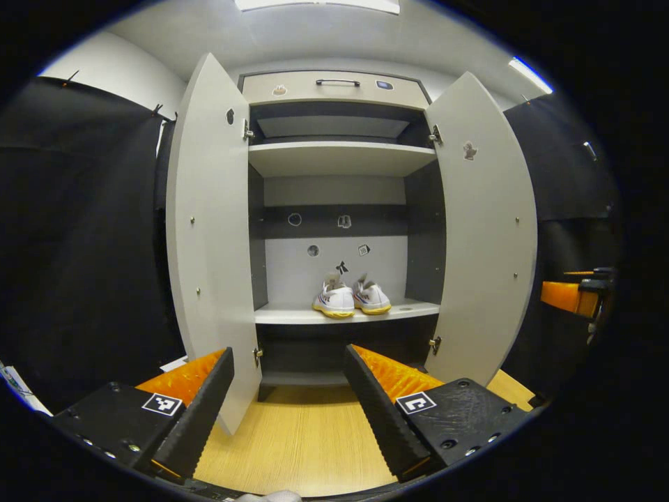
deeper of pixel (x=198, y=293) and pixel (x=240, y=252) - Pixel (x=240, y=252)
range to the white sneakers near (x=351, y=301) - 42.8 cm
3D dist the white sneakers near (x=351, y=301) to the shoe cabinet near (x=336, y=88) - 55.9 cm
the shoe cabinet near (x=336, y=88) depth (from camera) - 40.7 cm
direct distance pixel (x=315, y=346)–pixel (x=217, y=281) - 47.0 cm
distance camera to pixel (x=245, y=311) - 39.0 cm
